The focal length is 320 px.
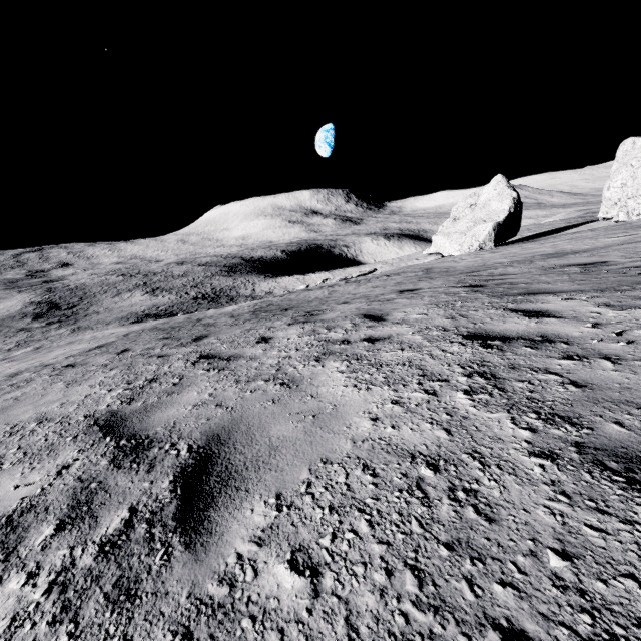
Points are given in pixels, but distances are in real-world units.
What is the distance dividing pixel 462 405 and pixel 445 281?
310 inches

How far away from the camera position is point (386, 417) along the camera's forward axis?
7.66 feet

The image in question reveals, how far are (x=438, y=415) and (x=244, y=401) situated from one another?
1815 millimetres

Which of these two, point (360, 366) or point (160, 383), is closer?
point (360, 366)

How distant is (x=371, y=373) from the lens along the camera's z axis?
126 inches

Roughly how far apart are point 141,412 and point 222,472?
1773 millimetres

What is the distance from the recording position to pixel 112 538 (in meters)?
1.68

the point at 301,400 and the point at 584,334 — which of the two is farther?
the point at 584,334

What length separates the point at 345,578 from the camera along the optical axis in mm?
1254

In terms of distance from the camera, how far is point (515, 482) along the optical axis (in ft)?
5.16

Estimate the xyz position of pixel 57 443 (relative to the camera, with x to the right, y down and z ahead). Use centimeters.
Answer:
(-241, 112, 294)

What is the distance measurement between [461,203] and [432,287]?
23.5m

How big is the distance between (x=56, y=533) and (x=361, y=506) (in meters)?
1.72

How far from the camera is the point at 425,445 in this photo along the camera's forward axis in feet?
6.39

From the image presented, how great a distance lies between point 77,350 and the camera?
9961 millimetres

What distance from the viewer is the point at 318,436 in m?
2.27

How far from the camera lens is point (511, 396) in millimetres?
2314

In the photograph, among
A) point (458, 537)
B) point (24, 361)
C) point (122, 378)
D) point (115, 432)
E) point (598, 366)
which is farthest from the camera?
point (24, 361)

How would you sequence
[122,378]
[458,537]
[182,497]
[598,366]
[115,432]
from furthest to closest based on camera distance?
[122,378] → [115,432] → [598,366] → [182,497] → [458,537]

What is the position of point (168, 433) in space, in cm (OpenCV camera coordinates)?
(-129, 96, 273)

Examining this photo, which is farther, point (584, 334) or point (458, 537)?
point (584, 334)

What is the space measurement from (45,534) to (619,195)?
33816 millimetres

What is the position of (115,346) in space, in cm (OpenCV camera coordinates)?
(-568, 71, 888)
